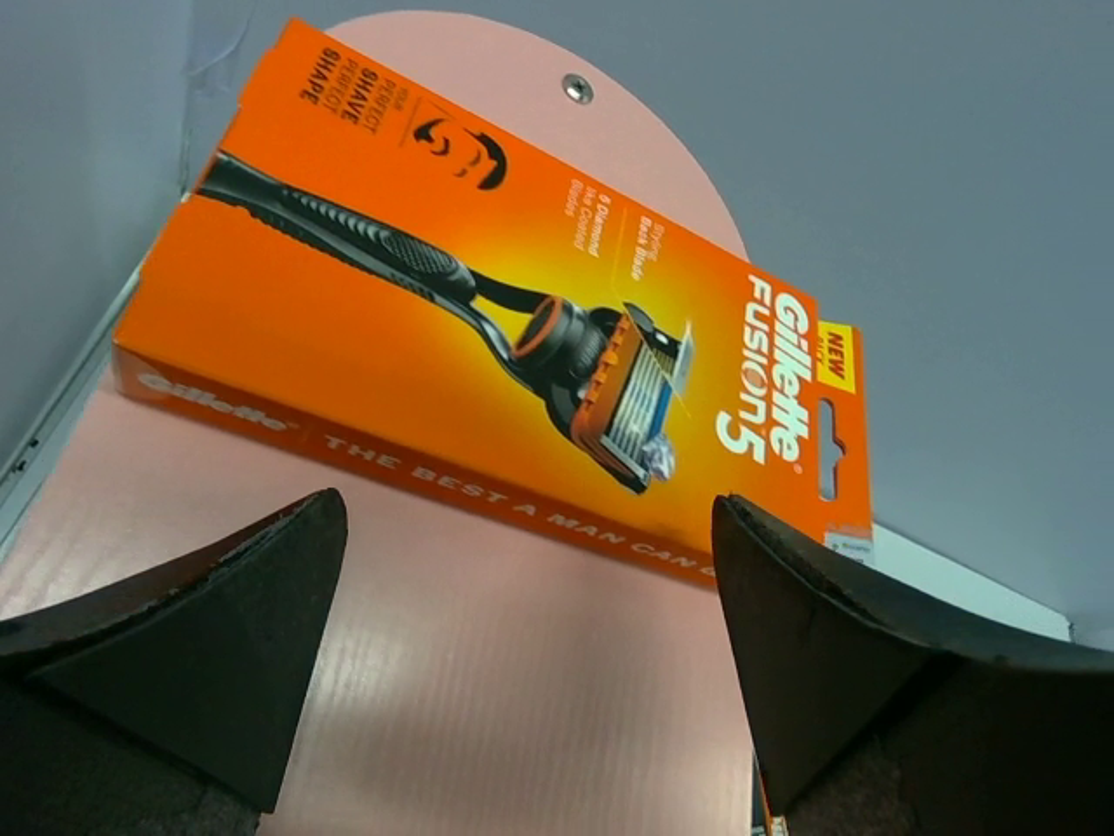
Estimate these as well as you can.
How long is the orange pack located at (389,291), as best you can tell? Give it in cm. 19.3 cm
